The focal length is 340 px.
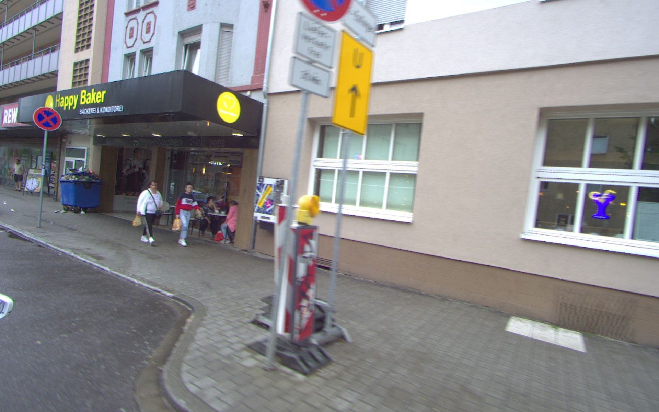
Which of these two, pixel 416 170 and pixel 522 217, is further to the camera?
pixel 416 170

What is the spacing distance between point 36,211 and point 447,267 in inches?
587

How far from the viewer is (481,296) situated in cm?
579

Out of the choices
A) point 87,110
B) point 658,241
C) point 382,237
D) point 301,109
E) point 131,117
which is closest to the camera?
point 301,109

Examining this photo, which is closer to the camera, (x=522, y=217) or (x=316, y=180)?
(x=522, y=217)

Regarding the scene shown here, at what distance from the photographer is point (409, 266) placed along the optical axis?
650 centimetres

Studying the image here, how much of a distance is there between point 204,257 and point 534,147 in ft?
22.4

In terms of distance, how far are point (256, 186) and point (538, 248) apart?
619 cm

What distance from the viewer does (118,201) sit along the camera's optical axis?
14.4 m

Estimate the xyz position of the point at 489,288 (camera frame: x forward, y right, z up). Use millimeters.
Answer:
(5735, 2687, -1200)

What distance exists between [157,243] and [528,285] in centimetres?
837

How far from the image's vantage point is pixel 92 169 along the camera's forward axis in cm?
1386

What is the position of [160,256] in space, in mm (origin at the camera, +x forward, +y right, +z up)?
(7358, -3714, -868)

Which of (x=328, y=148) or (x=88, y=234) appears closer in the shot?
(x=328, y=148)

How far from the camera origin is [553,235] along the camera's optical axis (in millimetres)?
5567

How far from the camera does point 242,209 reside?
9.10 meters

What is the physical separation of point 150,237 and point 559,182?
8765mm

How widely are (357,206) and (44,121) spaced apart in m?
8.71

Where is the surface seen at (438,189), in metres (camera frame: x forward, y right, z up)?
(6.24, 1.98, 0.45)

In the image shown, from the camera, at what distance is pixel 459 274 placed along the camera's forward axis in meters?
6.01

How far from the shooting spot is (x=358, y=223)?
23.3ft

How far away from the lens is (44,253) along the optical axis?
22.6 feet

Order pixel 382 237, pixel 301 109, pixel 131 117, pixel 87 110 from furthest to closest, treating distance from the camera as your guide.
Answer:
pixel 87 110 → pixel 131 117 → pixel 382 237 → pixel 301 109
